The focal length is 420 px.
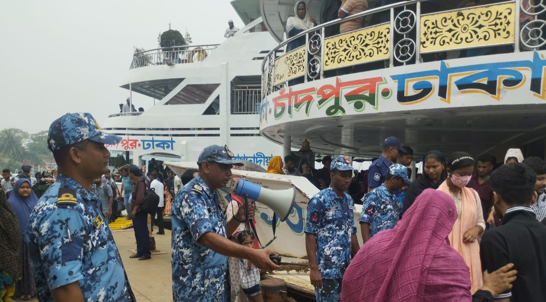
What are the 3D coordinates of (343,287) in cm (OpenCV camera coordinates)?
(34, 66, 200)

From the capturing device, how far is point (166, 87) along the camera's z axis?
78.7 feet

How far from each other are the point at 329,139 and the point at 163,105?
39.0 feet

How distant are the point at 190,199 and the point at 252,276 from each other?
2041mm

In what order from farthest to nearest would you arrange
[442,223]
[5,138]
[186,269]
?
[5,138] → [186,269] → [442,223]

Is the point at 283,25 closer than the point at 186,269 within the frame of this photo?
No

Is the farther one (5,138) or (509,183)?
(5,138)

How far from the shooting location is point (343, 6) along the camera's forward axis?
302 inches

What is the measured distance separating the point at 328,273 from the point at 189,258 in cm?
137

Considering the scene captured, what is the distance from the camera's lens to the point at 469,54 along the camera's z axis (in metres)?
6.18

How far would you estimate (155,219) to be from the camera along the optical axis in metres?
11.8

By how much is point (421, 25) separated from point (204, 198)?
4.81m

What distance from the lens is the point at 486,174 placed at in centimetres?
482

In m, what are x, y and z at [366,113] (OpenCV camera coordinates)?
(1.48, -0.59, 6.57)

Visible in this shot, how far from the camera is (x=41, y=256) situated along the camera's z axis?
1742mm

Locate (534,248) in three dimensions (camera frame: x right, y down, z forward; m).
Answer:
(1.27, 0.47, 2.02)

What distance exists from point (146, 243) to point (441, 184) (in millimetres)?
5924

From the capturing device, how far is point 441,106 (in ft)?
19.3

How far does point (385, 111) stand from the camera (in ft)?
20.8

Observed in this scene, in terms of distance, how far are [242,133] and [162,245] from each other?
11.7m

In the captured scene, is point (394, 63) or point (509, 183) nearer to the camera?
point (509, 183)

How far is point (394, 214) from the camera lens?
3.90 metres

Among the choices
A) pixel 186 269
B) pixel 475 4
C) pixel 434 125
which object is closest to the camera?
pixel 186 269
